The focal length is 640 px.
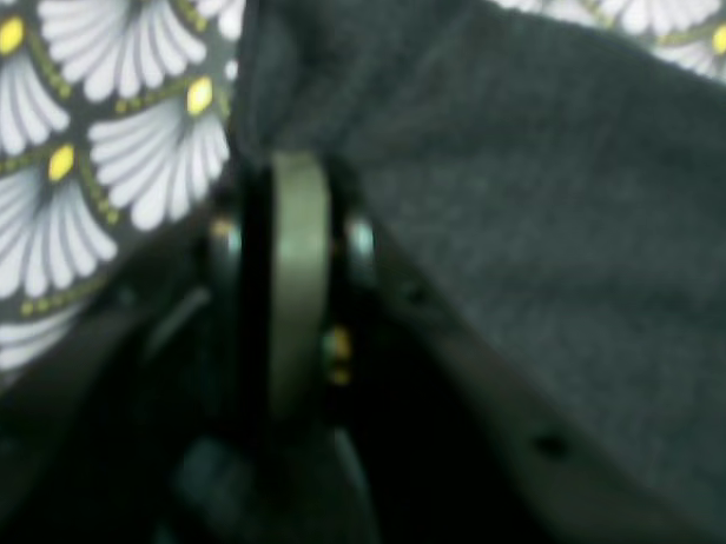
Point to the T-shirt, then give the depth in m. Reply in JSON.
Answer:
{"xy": [685, 283], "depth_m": 0.134}

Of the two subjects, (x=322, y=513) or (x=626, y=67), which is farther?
(x=626, y=67)

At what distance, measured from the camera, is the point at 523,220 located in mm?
127

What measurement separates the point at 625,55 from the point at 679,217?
3.4 cm

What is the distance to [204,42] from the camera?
120 mm

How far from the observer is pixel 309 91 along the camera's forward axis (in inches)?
4.60

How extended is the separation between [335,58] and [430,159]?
26 mm

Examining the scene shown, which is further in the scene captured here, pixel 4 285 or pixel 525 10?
pixel 525 10

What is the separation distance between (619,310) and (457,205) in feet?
0.122

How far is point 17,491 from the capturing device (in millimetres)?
53

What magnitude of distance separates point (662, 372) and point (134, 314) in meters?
0.101

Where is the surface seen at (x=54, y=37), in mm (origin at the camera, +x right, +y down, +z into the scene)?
(-59, -45, 114)

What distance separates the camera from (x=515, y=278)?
12.5cm

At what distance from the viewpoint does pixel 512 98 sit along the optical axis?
0.417 feet

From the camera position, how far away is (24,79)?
112 mm

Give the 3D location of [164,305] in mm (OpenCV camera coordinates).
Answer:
(-26, 4, 81)

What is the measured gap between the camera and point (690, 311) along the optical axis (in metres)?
0.134

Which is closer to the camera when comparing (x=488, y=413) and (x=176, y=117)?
(x=488, y=413)
